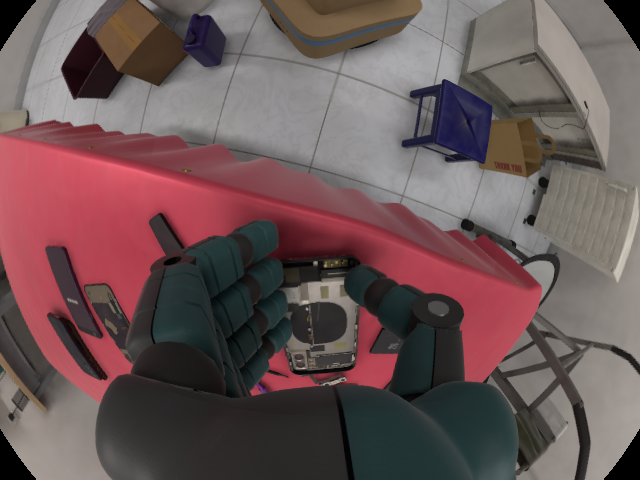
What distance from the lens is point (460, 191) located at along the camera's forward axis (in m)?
0.89

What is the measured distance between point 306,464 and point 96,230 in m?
0.28

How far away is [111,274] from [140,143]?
0.543ft

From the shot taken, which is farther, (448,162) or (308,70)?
(448,162)

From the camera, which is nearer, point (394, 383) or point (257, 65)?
point (394, 383)

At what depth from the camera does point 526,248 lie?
1.06m

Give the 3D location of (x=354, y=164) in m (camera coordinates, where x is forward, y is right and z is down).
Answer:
(0.828, 0.134, -0.293)

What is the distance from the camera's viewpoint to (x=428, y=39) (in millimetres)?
626

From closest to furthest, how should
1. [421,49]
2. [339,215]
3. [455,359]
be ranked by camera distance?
[455,359], [339,215], [421,49]

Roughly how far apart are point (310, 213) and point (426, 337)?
0.391 feet

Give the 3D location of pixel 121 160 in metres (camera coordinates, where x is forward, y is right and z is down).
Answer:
(0.139, -0.183, -0.073)

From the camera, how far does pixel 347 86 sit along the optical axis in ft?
2.34

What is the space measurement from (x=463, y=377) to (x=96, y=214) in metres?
0.32

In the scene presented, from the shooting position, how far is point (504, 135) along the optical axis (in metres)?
0.59

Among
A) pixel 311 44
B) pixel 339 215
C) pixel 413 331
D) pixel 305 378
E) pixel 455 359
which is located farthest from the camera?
pixel 311 44

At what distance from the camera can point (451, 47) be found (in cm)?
63.5

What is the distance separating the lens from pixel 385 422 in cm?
2.2

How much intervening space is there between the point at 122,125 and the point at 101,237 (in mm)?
1001

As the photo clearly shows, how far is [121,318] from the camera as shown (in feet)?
0.64

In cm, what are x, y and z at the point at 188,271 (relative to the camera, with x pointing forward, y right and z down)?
(7.8, -5.2, 1.2)

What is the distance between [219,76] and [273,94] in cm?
24.7

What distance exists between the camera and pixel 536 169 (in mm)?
584

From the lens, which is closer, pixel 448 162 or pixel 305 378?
pixel 305 378
